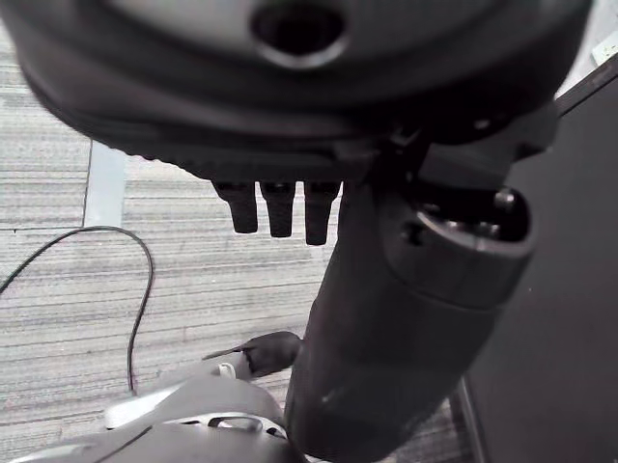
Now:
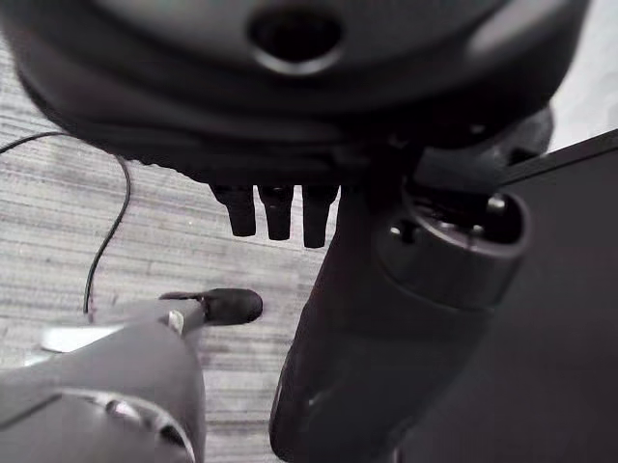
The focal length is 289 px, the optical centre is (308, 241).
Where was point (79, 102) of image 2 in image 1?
on the gripper
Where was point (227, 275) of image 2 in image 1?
moved
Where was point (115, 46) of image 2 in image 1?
on the gripper
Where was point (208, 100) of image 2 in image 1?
on the gripper
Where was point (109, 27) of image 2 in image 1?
on the gripper
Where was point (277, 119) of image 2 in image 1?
on the gripper
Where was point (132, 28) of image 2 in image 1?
on the gripper
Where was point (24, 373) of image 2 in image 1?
out of view
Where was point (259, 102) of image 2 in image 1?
on the gripper
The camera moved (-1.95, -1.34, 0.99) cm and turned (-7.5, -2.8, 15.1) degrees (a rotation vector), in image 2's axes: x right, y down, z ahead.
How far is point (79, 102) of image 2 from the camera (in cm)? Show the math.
In image 1: it moves with the camera, so can't triangulate
Estimated depth ≈ 4.4 cm
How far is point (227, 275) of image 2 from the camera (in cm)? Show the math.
In image 1: it moved, so can't triangulate
Estimated depth ≈ 6.0 cm
